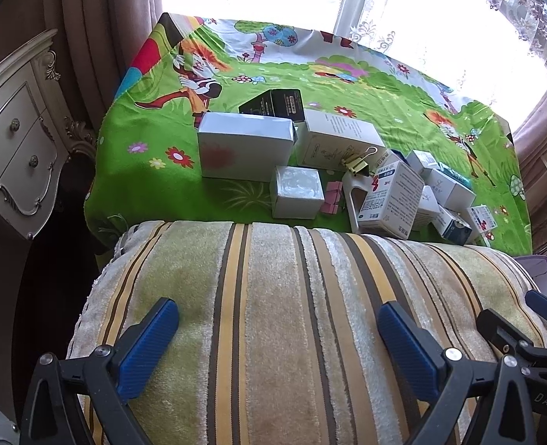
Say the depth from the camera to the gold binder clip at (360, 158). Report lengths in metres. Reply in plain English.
The distance between the lens and the gold binder clip at (360, 158) is 0.254 m.

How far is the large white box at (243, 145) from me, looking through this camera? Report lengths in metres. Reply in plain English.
The large white box at (243, 145) sits 0.213 m from the camera.

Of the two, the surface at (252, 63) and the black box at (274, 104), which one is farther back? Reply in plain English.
Looking at the surface at (252, 63) and the black box at (274, 104), the one further back is the surface at (252, 63).

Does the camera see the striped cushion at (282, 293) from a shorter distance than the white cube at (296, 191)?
Yes

